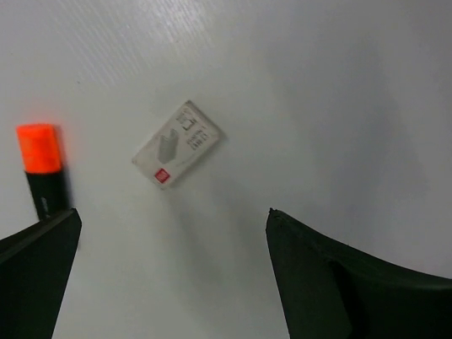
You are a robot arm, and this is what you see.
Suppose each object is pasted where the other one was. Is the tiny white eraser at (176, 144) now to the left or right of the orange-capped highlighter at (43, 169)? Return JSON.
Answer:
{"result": "left"}
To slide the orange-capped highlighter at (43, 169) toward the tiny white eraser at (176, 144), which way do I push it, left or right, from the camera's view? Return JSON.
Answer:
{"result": "right"}
